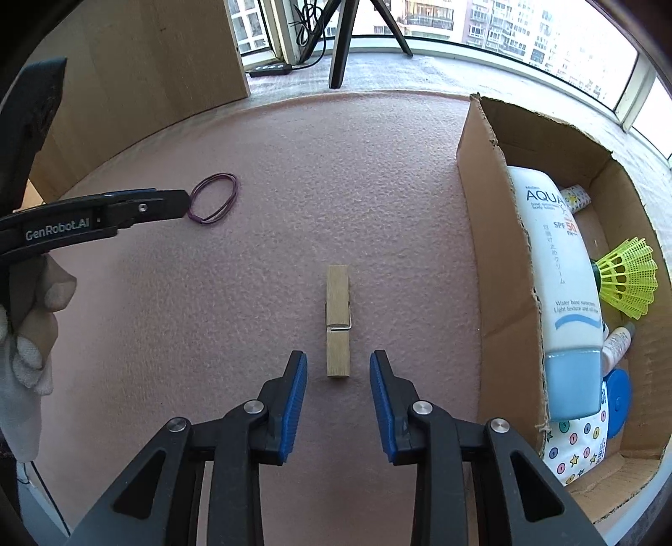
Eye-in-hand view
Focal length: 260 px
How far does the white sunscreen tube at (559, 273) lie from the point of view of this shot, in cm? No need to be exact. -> 8 centimeters
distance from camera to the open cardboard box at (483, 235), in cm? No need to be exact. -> 13 centimeters
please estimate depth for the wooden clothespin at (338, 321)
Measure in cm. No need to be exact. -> 14 centimeters
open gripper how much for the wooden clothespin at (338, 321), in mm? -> 14 millimeters
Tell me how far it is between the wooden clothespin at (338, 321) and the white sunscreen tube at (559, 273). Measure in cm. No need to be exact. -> 11 centimeters
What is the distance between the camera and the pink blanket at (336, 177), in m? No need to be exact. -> 0.18 meters
